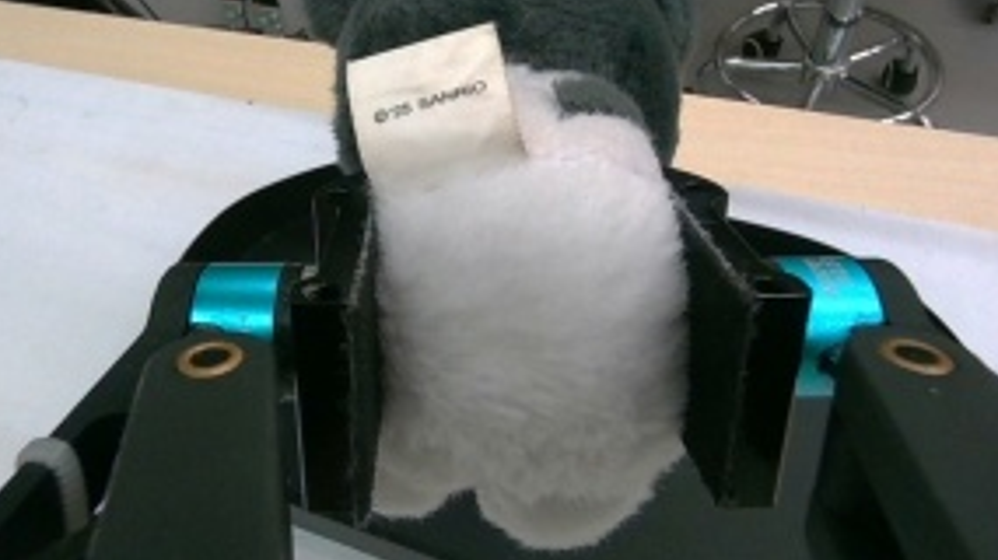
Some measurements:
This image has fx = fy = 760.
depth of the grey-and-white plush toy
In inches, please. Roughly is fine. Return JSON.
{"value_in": 3}
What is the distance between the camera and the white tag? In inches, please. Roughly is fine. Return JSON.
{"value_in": 4}
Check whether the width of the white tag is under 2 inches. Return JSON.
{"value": true}
